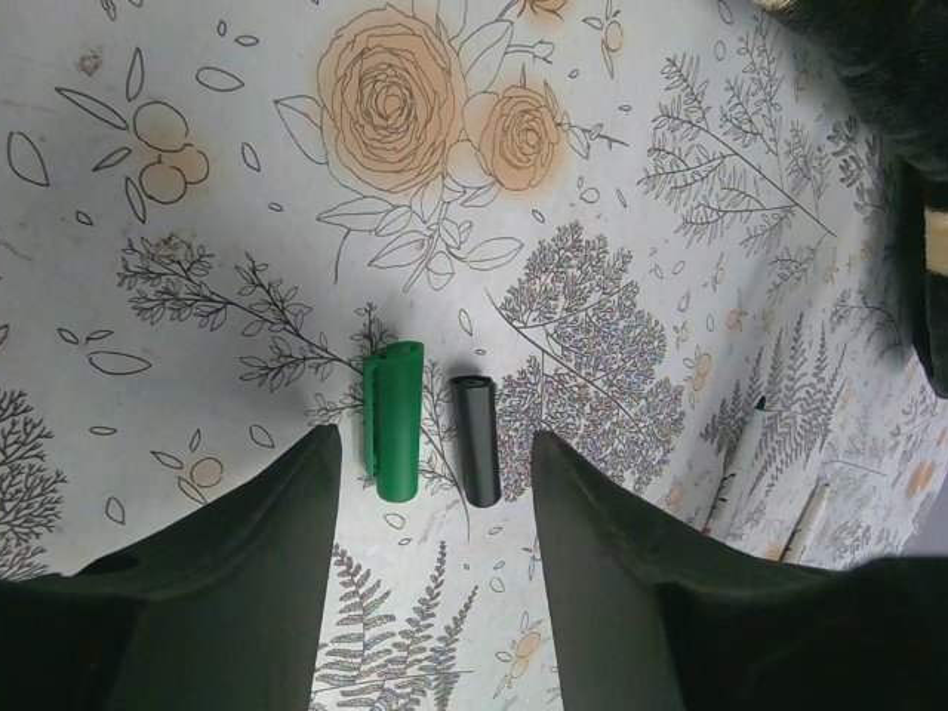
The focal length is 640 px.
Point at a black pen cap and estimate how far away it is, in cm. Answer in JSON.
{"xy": [476, 437], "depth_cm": 17.9}
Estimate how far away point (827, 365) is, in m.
0.35
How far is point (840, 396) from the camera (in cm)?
37.6
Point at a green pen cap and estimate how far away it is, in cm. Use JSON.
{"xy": [394, 422], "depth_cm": 15.8}
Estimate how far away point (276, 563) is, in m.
0.09
